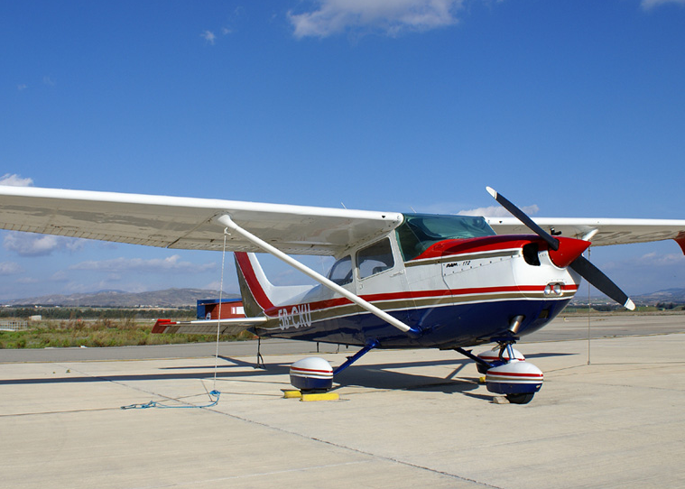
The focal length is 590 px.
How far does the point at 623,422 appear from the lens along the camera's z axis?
20.6 ft

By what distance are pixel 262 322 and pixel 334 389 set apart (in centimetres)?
319

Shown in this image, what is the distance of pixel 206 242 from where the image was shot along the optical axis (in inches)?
413

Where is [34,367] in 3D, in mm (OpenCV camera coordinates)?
(-7460, 2993, 13758)

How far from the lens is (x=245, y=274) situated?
13.3 metres

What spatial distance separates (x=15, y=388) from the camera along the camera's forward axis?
31.7ft

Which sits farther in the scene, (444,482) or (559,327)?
(559,327)

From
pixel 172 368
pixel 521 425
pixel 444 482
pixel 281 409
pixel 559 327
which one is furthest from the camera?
pixel 559 327

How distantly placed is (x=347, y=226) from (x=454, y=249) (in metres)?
1.96

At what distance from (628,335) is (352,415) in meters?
23.4

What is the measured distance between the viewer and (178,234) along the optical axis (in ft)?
32.3

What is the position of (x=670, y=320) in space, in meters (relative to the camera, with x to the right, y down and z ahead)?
(24.60, 5.77, 46.69)

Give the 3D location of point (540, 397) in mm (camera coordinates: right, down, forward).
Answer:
(2707, 2112, 8381)

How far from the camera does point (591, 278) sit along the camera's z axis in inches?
325

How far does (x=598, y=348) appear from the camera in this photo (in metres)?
18.8

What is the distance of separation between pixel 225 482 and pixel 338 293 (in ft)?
17.5

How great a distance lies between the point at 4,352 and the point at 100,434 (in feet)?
50.6

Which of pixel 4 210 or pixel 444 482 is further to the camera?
pixel 4 210

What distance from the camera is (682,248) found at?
550 inches

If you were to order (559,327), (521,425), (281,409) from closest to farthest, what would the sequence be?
(521,425) < (281,409) < (559,327)

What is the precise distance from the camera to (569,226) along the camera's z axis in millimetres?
11557

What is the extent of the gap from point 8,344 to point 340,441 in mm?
21434

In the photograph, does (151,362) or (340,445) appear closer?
(340,445)
